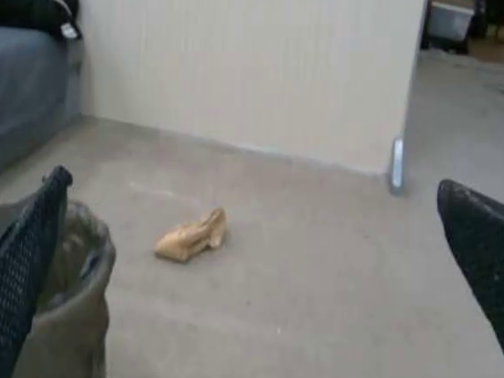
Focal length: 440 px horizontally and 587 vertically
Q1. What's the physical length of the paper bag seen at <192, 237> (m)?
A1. 0.194 m

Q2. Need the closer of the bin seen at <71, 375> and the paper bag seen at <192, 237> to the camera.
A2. the bin

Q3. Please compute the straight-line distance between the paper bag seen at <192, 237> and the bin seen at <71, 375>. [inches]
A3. 23.0 in

